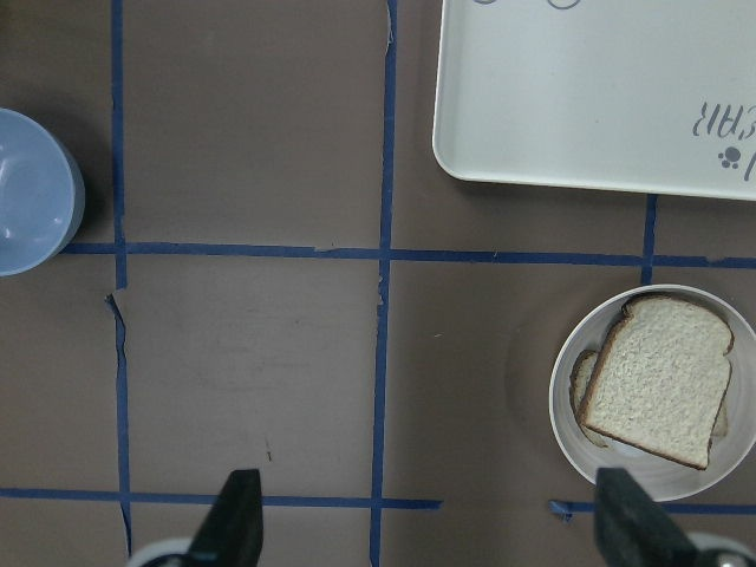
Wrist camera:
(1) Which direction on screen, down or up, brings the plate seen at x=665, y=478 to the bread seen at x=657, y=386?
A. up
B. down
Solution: A.
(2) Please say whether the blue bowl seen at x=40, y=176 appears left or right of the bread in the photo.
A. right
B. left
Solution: B.
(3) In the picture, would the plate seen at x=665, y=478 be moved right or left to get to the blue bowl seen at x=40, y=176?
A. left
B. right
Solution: A.
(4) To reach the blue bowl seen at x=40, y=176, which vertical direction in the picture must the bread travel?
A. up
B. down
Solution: A.
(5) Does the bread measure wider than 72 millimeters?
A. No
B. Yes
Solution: B.
